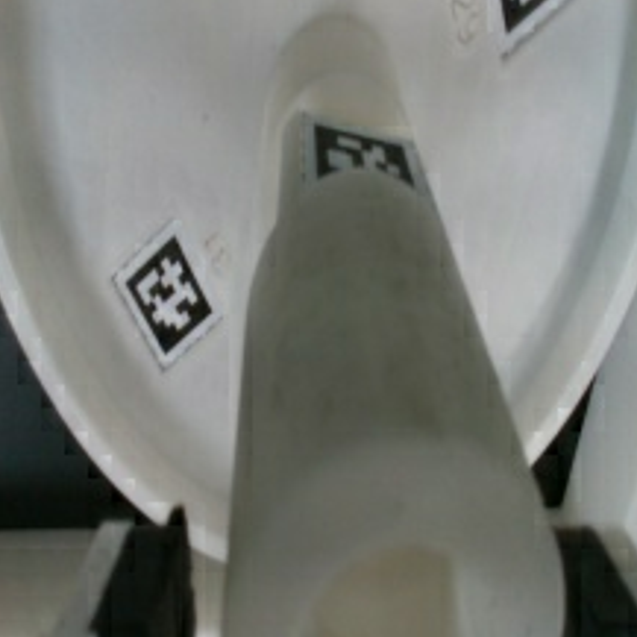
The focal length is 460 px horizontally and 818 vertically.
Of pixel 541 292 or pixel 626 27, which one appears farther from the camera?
pixel 541 292

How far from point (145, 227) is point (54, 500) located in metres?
0.085

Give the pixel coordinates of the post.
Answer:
[362, 339]

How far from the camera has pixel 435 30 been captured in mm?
134

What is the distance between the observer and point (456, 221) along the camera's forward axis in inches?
6.09

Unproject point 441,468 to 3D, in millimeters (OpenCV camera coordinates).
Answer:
(16, 11, 61)

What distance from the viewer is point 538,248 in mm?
159

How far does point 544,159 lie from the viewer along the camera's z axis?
149 mm

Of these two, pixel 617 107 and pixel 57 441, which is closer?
pixel 617 107

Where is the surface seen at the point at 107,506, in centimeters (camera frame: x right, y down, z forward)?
(-8.5, 4.3, 19.0)

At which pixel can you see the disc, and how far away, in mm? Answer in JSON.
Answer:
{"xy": [113, 162], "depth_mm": 140}

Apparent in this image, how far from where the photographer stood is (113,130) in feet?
0.450

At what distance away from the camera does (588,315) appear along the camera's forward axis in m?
0.156

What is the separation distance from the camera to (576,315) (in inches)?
6.26

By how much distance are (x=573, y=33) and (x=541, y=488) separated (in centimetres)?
11.1

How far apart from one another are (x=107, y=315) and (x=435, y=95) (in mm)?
114

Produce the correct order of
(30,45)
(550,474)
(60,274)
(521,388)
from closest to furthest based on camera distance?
(30,45)
(60,274)
(521,388)
(550,474)

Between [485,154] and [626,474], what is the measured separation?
8.6 cm

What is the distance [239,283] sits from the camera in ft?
0.515
